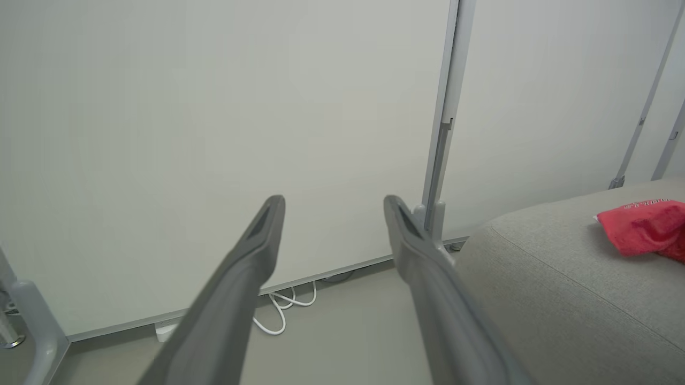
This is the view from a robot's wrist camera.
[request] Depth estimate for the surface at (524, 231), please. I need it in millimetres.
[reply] 482 mm
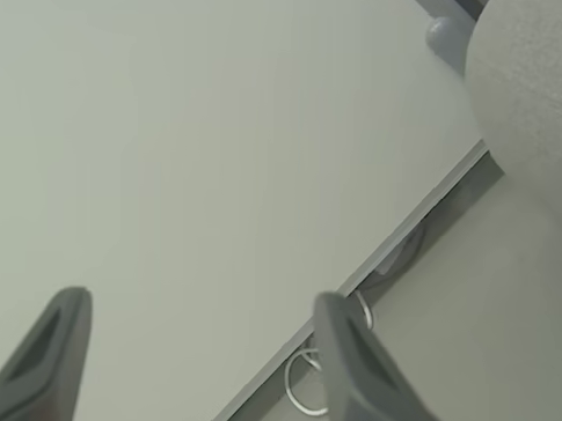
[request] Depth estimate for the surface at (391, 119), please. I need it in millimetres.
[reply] 770 mm
